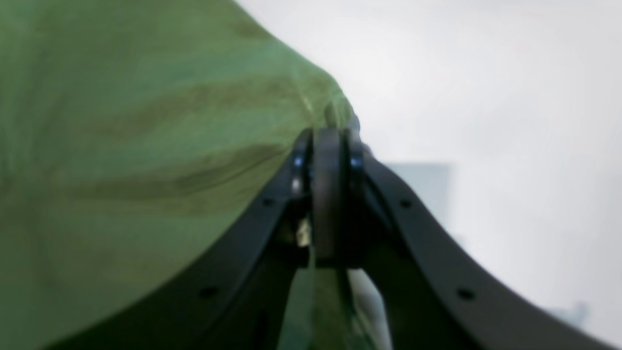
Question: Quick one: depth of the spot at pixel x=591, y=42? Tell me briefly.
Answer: Roughly 111 millimetres.

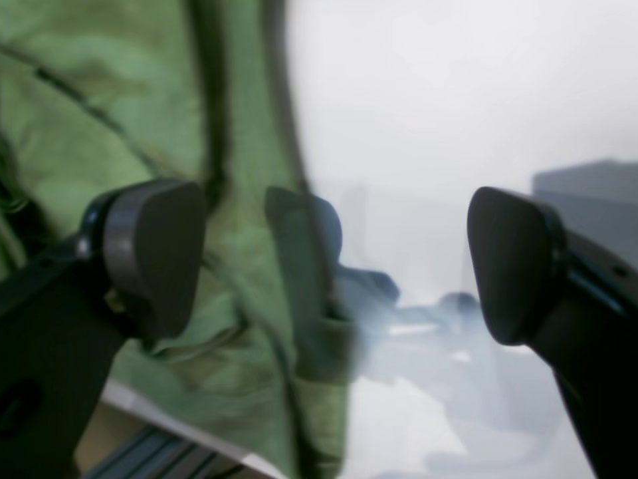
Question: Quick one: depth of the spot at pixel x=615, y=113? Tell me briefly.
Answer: Roughly 80 millimetres.

